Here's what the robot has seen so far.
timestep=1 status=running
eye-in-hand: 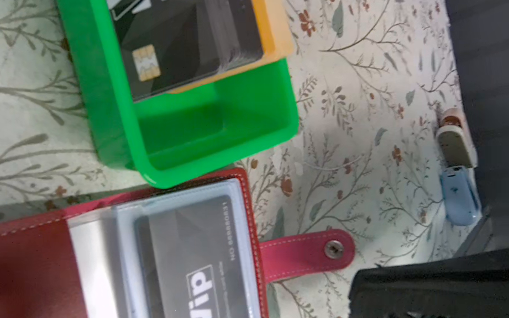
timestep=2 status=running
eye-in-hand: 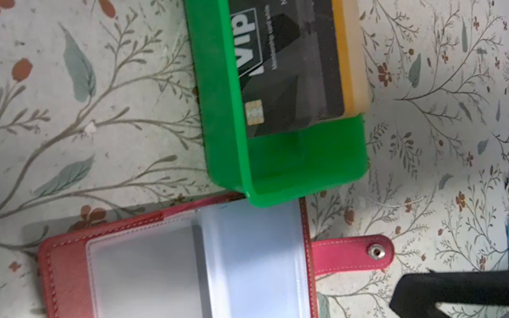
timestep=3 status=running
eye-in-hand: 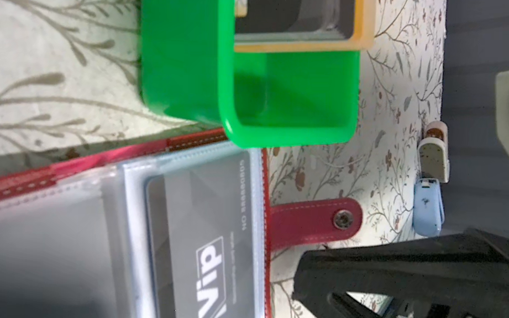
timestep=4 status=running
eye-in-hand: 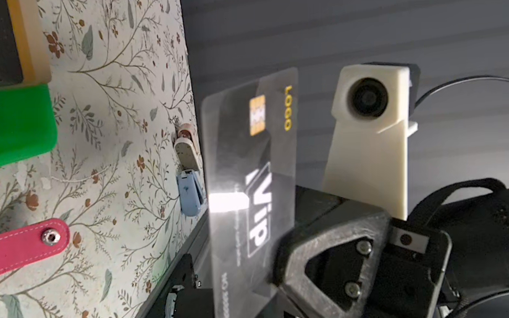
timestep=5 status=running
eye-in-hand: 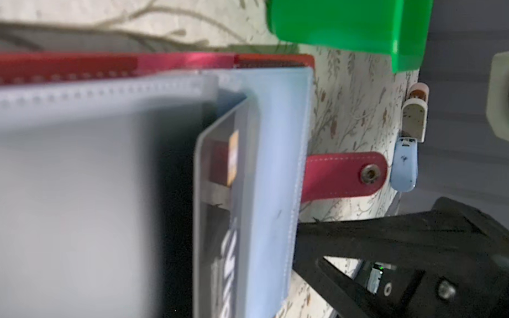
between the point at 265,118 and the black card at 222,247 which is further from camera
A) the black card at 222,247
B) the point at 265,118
B
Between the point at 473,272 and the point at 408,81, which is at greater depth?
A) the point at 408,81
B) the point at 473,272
A
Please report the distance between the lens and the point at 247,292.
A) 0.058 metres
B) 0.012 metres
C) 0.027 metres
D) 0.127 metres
D
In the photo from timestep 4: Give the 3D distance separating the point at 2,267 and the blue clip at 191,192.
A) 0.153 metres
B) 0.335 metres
B
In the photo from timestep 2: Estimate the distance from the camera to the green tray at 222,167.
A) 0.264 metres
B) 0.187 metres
B
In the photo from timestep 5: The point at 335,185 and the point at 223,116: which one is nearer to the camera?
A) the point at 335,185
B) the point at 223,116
B
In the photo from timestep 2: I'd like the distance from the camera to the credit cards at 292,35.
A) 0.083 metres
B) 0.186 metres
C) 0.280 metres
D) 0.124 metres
B
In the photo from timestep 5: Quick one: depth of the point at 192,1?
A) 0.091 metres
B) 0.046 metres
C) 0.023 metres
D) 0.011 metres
A
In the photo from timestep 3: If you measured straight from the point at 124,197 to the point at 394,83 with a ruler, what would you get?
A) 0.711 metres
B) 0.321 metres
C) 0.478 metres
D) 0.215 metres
B
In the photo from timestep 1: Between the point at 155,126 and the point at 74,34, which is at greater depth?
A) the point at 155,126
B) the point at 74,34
A
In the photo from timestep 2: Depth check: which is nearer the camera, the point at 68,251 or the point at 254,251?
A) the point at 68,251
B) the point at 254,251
A
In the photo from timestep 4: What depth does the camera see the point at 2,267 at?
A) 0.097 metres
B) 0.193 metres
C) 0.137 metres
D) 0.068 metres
B
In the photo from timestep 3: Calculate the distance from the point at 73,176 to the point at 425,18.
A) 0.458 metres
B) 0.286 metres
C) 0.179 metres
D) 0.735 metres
A
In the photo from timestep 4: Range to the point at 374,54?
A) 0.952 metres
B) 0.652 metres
B
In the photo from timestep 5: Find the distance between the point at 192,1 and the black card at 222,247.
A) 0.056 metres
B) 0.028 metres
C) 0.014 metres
A
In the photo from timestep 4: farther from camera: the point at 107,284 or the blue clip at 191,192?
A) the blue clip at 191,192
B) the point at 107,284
A
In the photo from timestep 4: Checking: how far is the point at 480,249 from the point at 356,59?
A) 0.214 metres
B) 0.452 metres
B
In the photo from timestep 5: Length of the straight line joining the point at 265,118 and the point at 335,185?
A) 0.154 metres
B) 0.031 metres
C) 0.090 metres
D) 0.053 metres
C
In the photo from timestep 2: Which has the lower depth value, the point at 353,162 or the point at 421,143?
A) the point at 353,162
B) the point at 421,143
A
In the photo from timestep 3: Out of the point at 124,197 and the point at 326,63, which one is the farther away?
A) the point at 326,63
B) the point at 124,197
A
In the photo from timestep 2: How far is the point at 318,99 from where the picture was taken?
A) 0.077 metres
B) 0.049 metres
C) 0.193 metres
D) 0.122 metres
C
